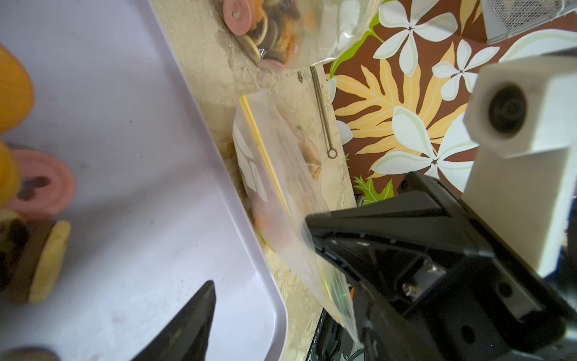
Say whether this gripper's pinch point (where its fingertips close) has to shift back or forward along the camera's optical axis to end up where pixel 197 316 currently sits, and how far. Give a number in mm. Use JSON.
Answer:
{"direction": "back", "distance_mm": 21}

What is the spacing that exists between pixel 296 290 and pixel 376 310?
0.21 m

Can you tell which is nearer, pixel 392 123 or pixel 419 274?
pixel 419 274

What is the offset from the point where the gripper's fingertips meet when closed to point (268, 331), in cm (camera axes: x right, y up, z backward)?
(-2.0, -10.0, -11.7)

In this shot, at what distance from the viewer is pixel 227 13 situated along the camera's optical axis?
0.661ft

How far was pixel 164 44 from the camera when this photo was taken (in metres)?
0.15

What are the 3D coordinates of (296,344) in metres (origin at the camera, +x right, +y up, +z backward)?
(0.012, -0.197, -0.257)

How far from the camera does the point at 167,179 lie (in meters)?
0.14

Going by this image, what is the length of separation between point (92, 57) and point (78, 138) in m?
0.05

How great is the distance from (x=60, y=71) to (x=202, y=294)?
0.13 m

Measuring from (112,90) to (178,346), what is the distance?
138mm

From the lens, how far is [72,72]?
11.0 cm

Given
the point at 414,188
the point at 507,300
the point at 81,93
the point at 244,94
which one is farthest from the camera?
the point at 244,94

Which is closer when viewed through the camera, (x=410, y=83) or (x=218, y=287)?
(x=218, y=287)

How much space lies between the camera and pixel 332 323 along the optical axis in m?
0.33

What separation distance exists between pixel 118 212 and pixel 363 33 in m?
0.29

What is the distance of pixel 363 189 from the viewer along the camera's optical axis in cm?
59.1

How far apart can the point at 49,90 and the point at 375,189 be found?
1.979 feet

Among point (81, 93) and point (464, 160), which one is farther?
point (464, 160)

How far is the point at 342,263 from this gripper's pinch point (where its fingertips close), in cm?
4.6

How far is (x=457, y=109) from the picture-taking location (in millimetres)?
421

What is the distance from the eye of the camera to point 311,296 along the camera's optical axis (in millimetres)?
301

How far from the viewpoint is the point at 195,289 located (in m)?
0.15

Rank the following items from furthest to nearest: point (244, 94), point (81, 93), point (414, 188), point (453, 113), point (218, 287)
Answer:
point (453, 113)
point (244, 94)
point (218, 287)
point (414, 188)
point (81, 93)

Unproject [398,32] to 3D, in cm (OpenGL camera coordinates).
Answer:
(23.3, 28.4, -42.1)

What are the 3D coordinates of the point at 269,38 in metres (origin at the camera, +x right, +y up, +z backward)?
(-0.019, 0.140, -0.217)

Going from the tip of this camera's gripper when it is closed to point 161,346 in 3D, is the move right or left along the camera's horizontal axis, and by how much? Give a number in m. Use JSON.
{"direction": "left", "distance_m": 0.038}
